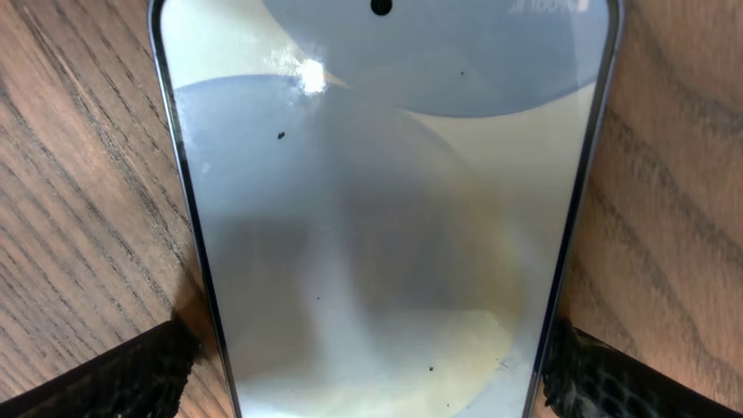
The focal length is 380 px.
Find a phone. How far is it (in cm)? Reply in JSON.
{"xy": [386, 121], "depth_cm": 7.3}
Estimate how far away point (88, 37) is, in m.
0.070
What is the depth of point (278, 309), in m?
0.090
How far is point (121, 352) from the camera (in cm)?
7.4
